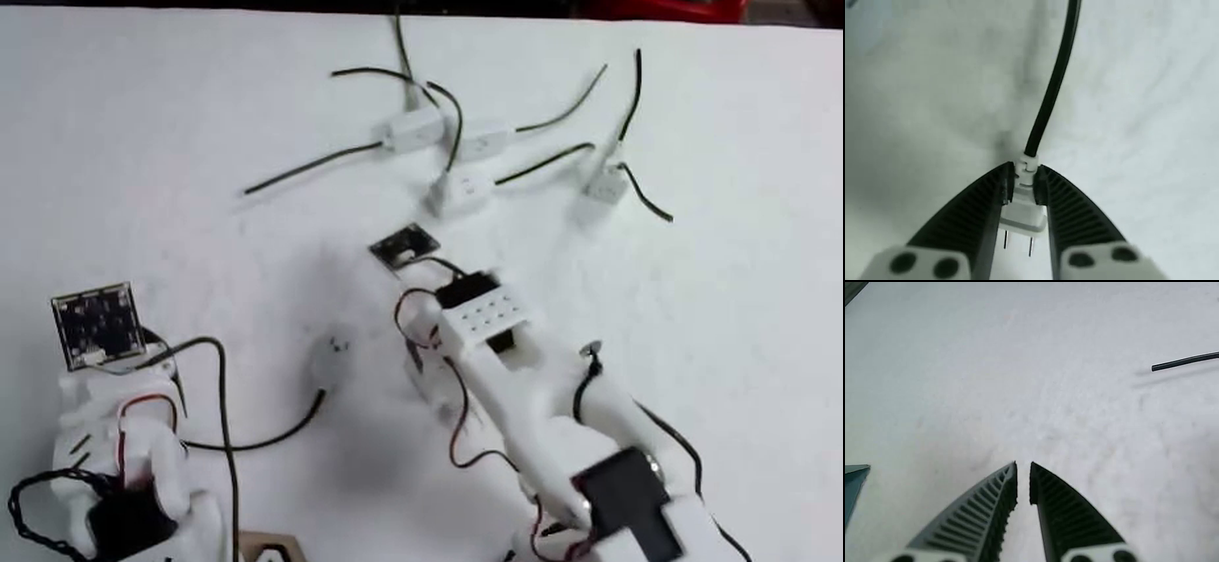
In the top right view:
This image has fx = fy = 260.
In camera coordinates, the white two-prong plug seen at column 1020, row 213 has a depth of 13 centimetres.
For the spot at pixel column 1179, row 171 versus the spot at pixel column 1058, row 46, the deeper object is the spot at pixel column 1179, row 171.
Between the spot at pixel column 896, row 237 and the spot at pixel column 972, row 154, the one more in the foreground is the spot at pixel column 972, row 154.
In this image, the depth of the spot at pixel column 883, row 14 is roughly 10 centimetres.
